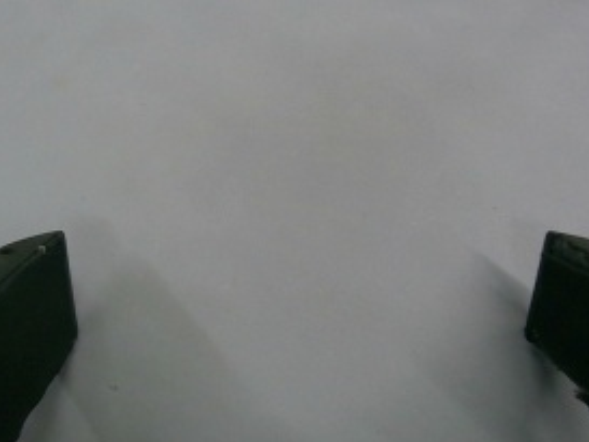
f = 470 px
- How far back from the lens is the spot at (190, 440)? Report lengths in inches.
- About 3.4in from the camera.
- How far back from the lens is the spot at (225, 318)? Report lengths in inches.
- About 3.8in from the camera.
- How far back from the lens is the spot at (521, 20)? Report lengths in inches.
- About 5.5in from the camera.
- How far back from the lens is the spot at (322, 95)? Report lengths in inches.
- About 4.9in from the camera.
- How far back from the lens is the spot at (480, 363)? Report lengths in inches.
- About 3.8in from the camera.
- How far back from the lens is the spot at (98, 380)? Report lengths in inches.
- About 3.5in from the camera.
